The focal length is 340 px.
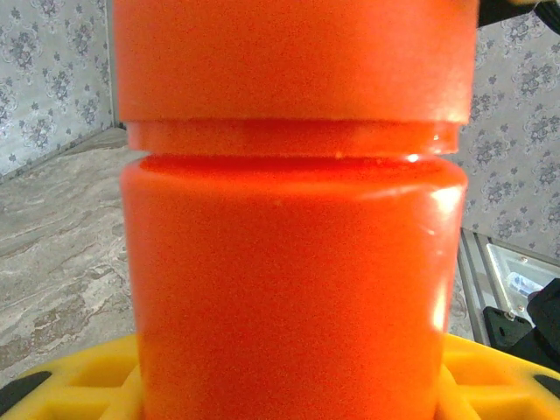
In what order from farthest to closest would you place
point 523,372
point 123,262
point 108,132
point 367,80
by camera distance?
point 108,132 → point 123,262 → point 523,372 → point 367,80

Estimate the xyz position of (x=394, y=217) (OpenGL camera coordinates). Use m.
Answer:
(0.015, -0.001, -0.045)

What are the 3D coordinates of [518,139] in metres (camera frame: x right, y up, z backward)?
(0.392, 0.119, -0.569)

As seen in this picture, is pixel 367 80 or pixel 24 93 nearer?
pixel 367 80

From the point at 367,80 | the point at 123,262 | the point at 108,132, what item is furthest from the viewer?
the point at 108,132

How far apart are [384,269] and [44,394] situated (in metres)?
0.059

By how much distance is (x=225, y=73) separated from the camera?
0.043 metres

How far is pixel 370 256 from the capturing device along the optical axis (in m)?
0.046

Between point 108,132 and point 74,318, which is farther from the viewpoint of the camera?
point 108,132

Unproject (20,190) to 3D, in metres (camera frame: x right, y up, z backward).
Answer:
(-0.383, 0.029, -0.494)

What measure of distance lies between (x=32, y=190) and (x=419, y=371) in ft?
1.953

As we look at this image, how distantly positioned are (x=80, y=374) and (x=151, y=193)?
0.134ft

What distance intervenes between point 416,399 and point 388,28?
0.055m

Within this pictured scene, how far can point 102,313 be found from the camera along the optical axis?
37.5 centimetres

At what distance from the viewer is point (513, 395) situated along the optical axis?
0.058 meters

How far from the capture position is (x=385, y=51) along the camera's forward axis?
42 mm

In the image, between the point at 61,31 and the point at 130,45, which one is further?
the point at 61,31

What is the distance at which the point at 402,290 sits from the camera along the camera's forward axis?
0.048m

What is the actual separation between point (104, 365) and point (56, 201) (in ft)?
1.700

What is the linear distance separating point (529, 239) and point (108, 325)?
743mm

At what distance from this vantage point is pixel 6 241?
0.420m

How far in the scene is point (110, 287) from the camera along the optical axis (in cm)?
40.3

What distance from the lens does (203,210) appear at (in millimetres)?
45
